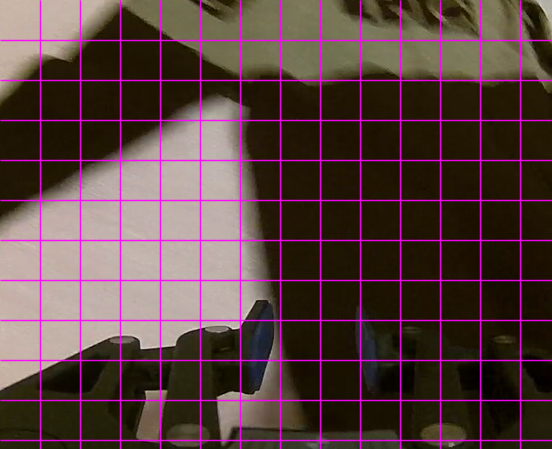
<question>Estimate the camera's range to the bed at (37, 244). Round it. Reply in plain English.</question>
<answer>25cm, roughly.</answer>
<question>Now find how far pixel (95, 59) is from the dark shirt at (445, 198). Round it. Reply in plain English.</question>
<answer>About 30cm, straight-line.</answer>
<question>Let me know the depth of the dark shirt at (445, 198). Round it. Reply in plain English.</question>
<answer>32cm from the camera.</answer>
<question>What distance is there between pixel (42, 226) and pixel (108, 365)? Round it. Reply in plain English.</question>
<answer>Somewhere around 21cm.</answer>
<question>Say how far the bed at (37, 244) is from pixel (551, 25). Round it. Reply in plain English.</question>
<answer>The distance is about 64cm.</answer>
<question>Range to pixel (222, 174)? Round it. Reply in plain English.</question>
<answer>Depth: 29cm.</answer>
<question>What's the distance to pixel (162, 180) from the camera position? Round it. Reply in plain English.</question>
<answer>That's 28cm.</answer>
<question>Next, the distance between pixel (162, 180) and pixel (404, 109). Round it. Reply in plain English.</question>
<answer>Close to 21cm.</answer>
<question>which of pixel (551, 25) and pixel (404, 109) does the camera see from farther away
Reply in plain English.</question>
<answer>Pixel (551, 25).</answer>
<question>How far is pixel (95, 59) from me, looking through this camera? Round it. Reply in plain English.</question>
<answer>About 31cm from the camera.</answer>
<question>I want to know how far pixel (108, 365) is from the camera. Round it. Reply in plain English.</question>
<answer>Maybe 8cm.</answer>
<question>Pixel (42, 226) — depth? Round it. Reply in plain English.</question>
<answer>Maybe 26cm.</answer>
